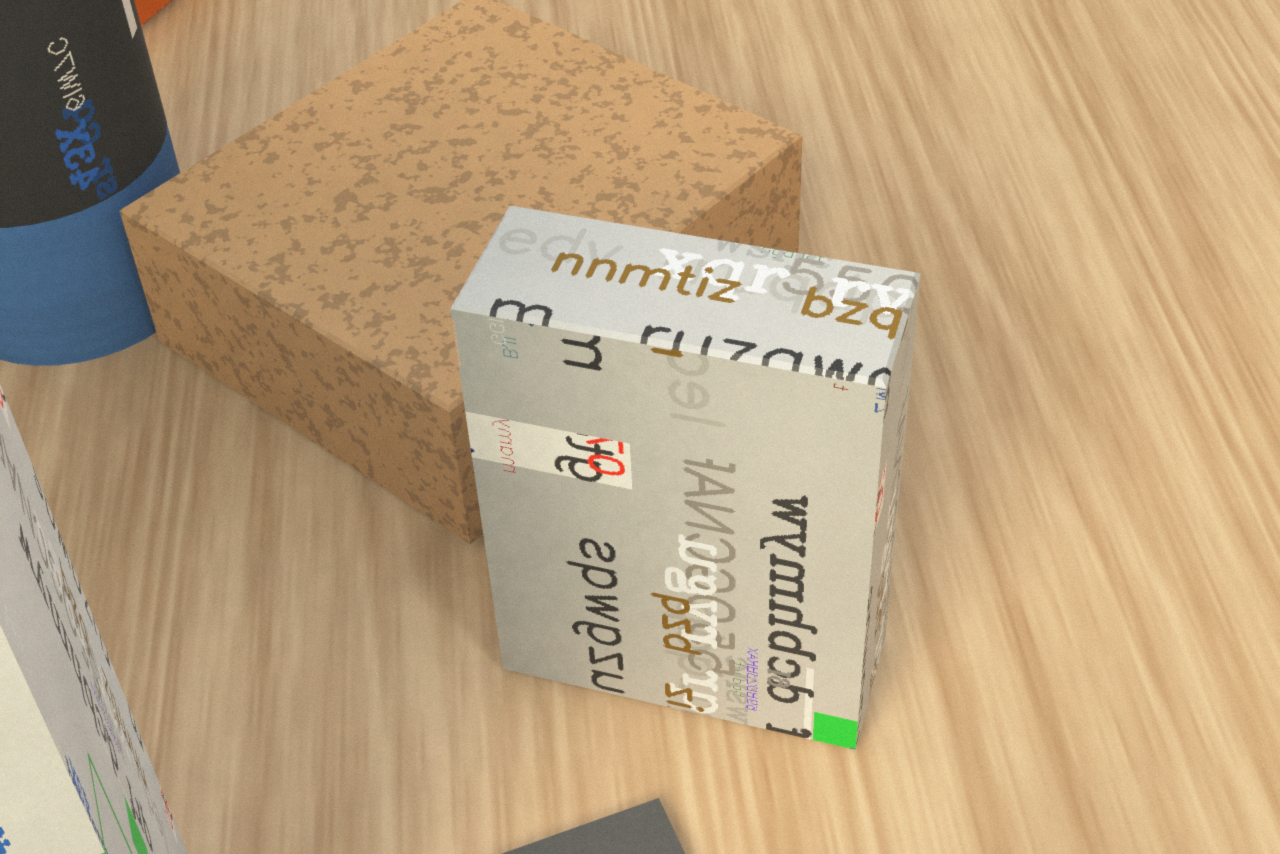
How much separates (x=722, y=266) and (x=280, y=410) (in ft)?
0.469

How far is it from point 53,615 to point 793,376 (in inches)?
4.34

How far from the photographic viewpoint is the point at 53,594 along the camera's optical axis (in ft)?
0.712

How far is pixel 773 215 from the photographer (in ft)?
1.312

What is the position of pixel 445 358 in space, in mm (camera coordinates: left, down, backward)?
(38, -13, -345)

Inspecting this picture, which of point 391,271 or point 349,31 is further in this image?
point 349,31

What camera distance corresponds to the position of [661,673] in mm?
325

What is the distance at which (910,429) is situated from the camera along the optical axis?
1.254 feet

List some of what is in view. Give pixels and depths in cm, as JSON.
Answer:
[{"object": "box", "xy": [404, 210], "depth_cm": 37.9}]

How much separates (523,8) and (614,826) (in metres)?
0.274

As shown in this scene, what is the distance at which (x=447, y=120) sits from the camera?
402 millimetres

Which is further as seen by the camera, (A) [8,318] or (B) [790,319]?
(A) [8,318]

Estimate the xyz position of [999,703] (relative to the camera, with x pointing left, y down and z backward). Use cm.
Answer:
(-6.7, 5.1, -33.1)

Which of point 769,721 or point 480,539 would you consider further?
point 480,539

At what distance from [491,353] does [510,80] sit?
0.150m

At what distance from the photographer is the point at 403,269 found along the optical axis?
0.365 metres

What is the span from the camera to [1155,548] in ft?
1.168

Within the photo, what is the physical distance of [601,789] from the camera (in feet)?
1.052
